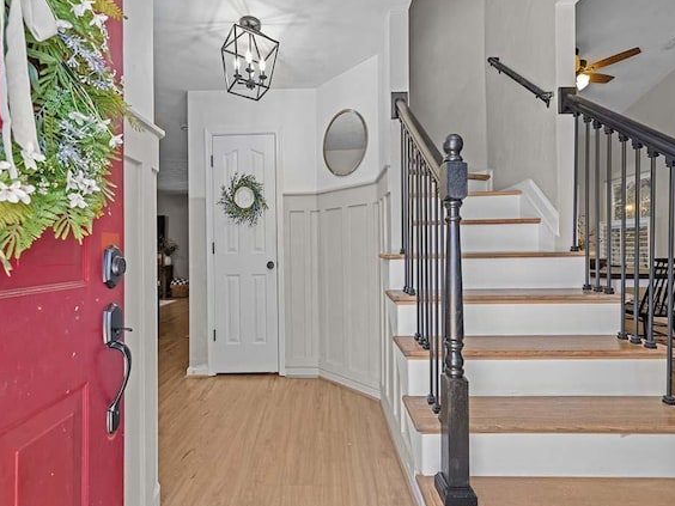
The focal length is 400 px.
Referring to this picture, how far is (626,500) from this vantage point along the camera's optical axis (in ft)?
4.09

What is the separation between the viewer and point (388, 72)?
254cm

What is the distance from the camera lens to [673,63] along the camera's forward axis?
4610mm

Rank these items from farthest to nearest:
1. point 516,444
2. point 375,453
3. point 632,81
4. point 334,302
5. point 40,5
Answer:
1. point 632,81
2. point 334,302
3. point 375,453
4. point 516,444
5. point 40,5

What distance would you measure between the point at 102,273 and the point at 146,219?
1.75 feet

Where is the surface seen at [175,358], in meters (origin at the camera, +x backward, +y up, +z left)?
(-4.10, -1.10, 1.69)

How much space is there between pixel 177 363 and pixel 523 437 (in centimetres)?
341

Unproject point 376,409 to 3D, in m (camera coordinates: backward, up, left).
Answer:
(-2.74, -1.07, -0.26)

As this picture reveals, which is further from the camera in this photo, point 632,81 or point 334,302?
point 632,81

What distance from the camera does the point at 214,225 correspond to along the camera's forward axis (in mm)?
3552

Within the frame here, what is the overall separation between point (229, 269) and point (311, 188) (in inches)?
40.6

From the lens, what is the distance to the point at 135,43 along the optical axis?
1.38m

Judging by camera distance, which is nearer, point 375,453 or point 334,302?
point 375,453

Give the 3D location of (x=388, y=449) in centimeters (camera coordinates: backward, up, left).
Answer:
(-218, -107, -27)

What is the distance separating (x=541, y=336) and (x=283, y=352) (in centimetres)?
224

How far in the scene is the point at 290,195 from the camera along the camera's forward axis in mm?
3559

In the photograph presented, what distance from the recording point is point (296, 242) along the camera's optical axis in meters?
3.58

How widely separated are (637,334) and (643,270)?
2785 mm

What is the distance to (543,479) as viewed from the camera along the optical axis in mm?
1356

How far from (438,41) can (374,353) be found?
2842mm

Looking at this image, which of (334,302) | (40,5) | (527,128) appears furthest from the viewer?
(334,302)

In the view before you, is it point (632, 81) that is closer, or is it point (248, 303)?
point (248, 303)

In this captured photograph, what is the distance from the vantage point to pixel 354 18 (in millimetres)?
2525
